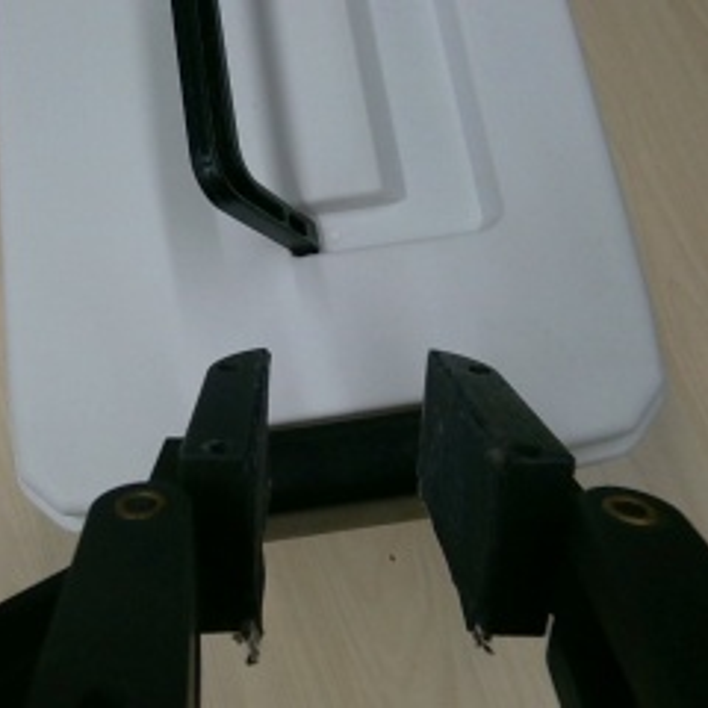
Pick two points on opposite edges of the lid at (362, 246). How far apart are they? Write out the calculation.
Real size ~ 17.1 cm
Opposite edges: (3, 265), (630, 233)
Size in the image = sqrt((630 - 3)**2 + (265 - 233)**2) = 628 px
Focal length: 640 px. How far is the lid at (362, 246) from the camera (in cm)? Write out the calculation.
Distance from the camera = focal length * real size / size in the image = 640 * 17.1 / 628 = 17.4 cm
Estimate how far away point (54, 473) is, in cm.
16.4
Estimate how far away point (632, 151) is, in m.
0.33
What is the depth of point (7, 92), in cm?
18.6
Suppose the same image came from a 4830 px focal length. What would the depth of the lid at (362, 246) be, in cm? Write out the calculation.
Distance from the camera = focal length * real size / size in the image = 4830 * 17.1 / 628 = 131.5 cm
